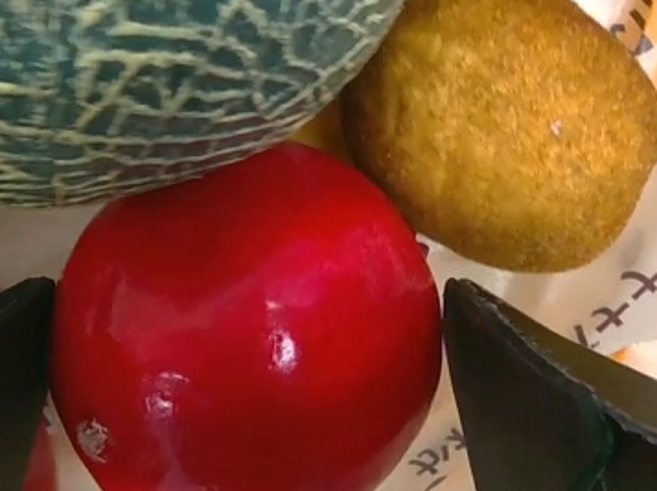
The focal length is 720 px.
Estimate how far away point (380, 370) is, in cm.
11.8
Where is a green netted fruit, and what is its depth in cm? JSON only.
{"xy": [148, 6], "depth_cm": 7.1}
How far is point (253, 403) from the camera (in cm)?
11.1
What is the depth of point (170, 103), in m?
0.080
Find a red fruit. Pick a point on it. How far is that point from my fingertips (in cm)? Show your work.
Where the fingertips would meet: pixel (248, 295), depth ≈ 14.8 cm
Red fruit: pixel (247, 346), depth ≈ 11.1 cm
Forward = object depth - fingertip depth = 11.1 - 14.8 = -3.7 cm
Right of the fingertips ≈ 0.2 cm
Down from the fingertips ≈ 0.2 cm
Total distance = sqrt(forward^2 + right^2 + down^2) = sqrt((-3.7)^2 + 0.2^2 + 0.2^2) = 3.7 cm
